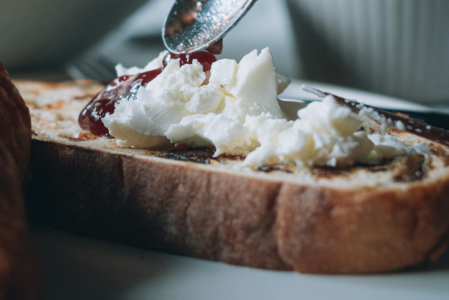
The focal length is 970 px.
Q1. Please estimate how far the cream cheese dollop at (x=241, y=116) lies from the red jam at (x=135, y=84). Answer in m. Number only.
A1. 0.031

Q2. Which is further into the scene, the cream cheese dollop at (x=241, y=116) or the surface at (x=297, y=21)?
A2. surface at (x=297, y=21)

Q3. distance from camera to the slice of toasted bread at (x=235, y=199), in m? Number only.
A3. 0.223

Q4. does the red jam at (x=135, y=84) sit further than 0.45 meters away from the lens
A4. No

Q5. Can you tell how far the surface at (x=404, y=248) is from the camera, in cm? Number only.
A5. 21.3

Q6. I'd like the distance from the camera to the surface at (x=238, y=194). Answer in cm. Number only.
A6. 22.3

